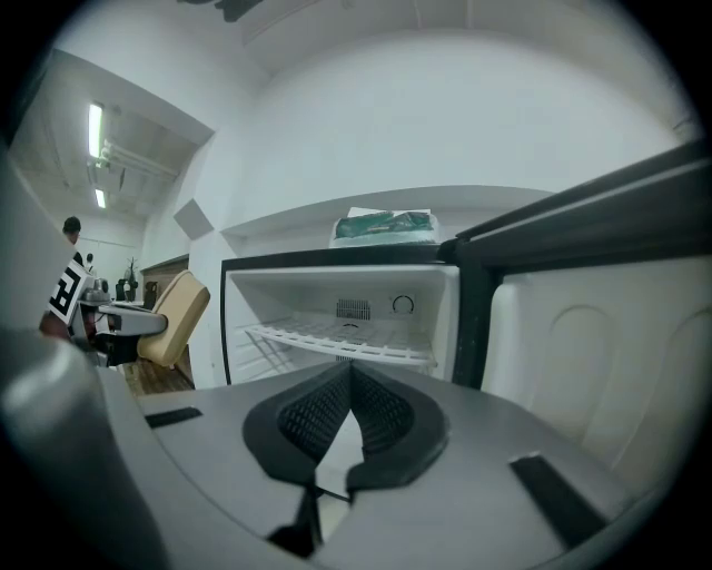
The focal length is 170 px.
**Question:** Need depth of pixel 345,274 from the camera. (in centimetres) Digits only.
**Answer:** 21.1

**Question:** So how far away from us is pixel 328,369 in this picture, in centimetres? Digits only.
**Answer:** 9.5

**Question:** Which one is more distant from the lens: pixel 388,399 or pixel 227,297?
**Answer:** pixel 227,297

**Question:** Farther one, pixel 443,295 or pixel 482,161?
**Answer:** pixel 482,161

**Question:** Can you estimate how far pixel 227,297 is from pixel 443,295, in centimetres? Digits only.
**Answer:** 36.1

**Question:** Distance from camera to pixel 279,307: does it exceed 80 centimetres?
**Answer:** no

